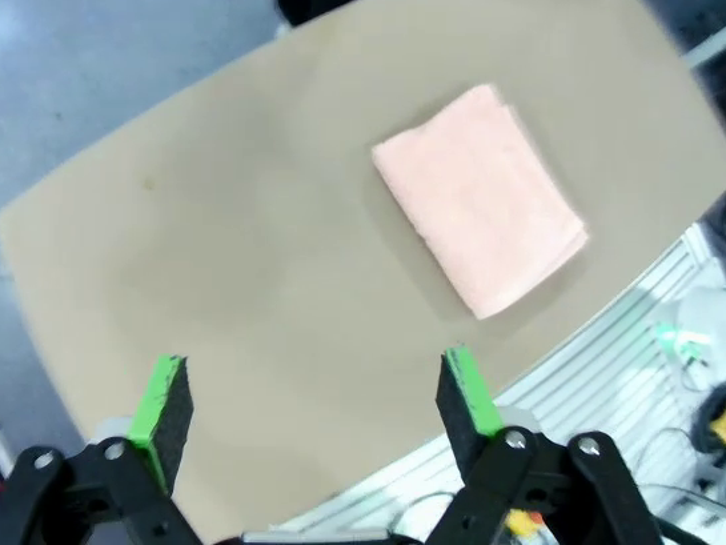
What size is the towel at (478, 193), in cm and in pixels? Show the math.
Physical size ~ 25.2 cm
Opposite edges: (431, 118), (536, 286)
Size in the image = sqrt((536 - 431)**2 + (286 - 118)**2) = 198 px
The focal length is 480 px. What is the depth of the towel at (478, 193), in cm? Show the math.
Distance = focal length * physical size / size in the image = 480 * 25.2 / 198 = 61.1 cm
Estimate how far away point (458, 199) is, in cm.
58.8
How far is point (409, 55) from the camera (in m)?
0.685
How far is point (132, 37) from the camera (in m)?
1.639
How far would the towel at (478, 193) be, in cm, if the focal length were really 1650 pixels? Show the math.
Distance = focal length * physical size / size in the image = 1650 * 25.2 / 198 = 210.0 cm
